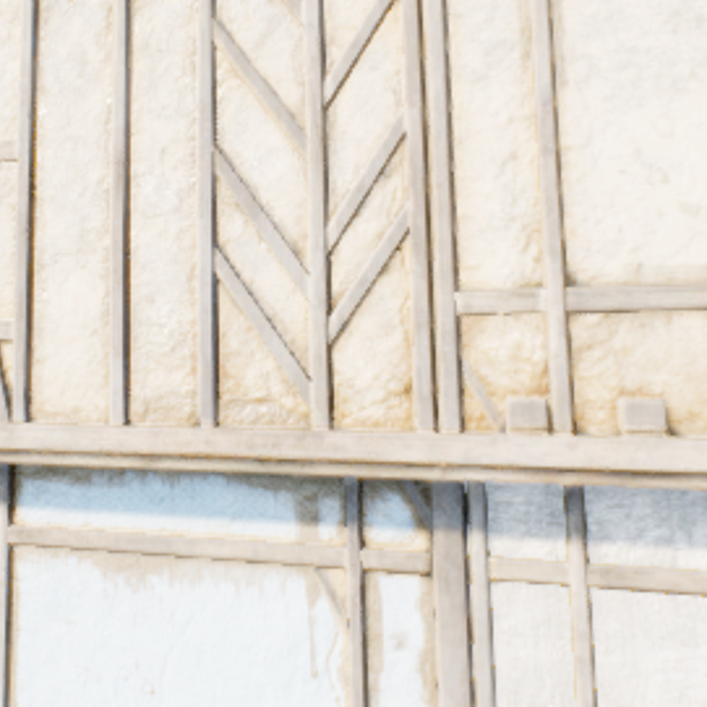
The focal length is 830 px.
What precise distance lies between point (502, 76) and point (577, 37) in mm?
334

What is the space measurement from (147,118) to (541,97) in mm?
1802

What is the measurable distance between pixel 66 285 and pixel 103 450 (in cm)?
81

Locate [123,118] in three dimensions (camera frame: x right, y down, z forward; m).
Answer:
(-1.11, -1.13, 3.80)

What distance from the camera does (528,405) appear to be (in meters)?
3.47

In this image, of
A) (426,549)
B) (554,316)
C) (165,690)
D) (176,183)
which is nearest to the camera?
(554,316)

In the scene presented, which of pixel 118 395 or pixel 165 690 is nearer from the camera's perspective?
pixel 118 395

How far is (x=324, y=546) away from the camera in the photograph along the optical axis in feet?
14.1

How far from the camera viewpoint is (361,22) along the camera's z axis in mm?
3562

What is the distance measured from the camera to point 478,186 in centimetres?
352

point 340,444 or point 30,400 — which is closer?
point 340,444

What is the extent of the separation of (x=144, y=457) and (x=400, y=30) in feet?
7.47

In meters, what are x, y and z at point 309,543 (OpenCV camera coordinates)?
(-0.25, 0.92, 4.33)

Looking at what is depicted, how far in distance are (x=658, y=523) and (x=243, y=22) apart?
293cm

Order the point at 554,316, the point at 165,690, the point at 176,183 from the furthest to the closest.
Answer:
the point at 165,690 → the point at 176,183 → the point at 554,316

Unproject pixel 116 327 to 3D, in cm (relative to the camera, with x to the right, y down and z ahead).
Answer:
(-113, -13, 384)

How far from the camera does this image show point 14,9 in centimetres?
395

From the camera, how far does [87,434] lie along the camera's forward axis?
152 inches

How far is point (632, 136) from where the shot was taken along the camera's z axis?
340 cm

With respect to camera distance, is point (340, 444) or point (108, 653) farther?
point (108, 653)

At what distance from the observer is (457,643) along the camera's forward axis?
4163 millimetres

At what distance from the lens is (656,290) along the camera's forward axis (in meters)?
3.37

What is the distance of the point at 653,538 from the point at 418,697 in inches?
51.7
